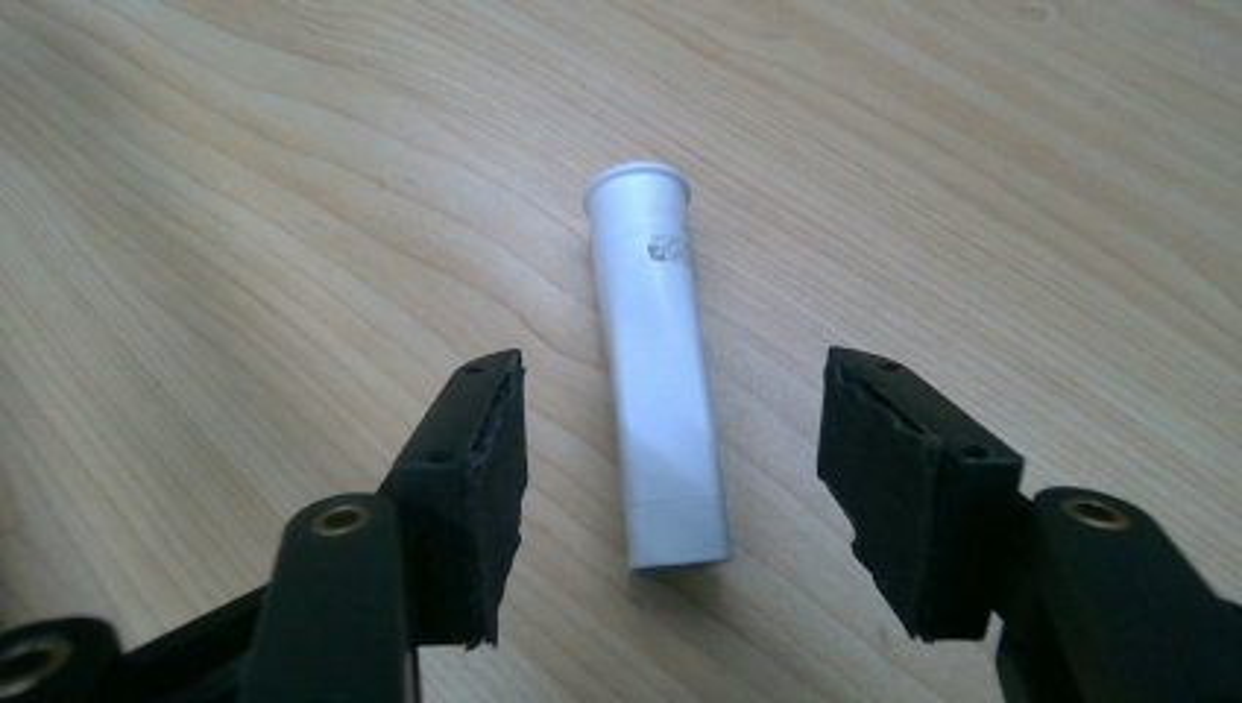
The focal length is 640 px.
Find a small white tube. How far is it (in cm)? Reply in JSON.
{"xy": [660, 364], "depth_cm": 13.2}
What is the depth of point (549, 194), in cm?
17.5
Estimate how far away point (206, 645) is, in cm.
6.1
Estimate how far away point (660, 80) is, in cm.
19.2
